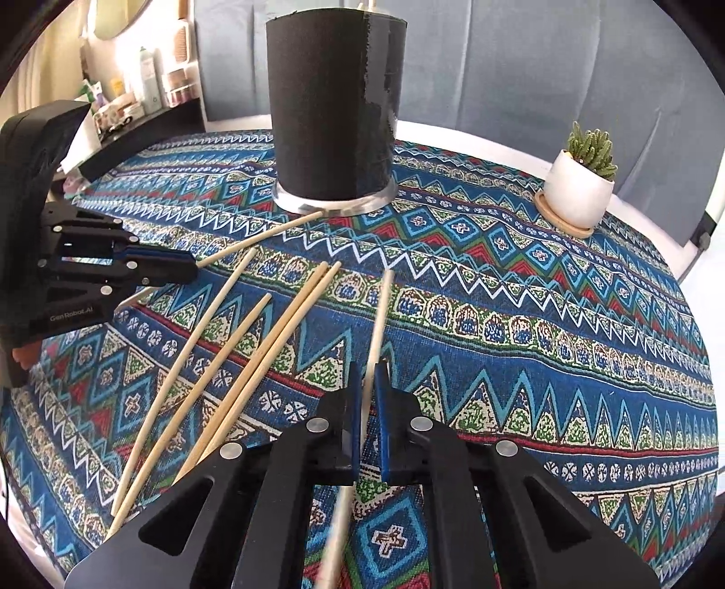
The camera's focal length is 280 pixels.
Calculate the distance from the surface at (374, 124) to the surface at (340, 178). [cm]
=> Around 4.9 centimetres
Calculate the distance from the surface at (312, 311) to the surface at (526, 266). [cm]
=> Around 16.2 centimetres
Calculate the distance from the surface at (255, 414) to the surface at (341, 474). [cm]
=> Around 6.7 centimetres
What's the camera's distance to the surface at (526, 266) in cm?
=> Around 18.9 centimetres
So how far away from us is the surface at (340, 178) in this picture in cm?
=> Around 19.7 centimetres
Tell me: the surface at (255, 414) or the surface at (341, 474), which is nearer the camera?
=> The surface at (341, 474)
